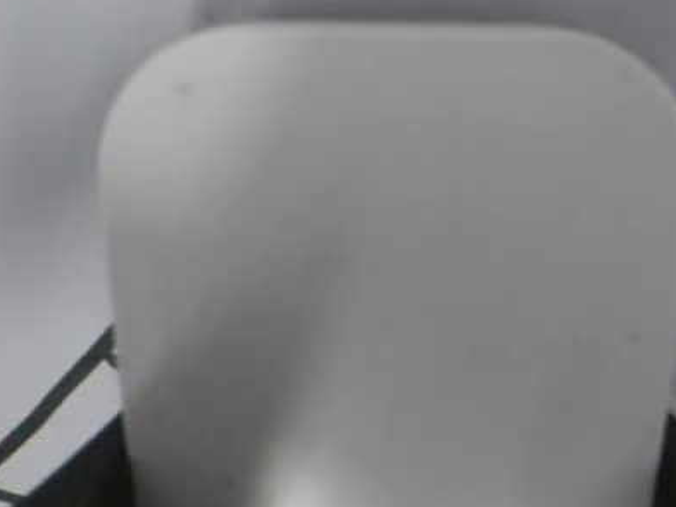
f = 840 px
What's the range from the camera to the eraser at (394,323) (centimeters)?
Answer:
roughly 10 centimeters
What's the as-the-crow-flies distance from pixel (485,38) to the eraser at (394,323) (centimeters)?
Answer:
roughly 3 centimeters
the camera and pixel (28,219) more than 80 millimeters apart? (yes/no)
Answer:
yes
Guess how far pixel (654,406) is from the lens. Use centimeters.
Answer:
roughly 10 centimeters
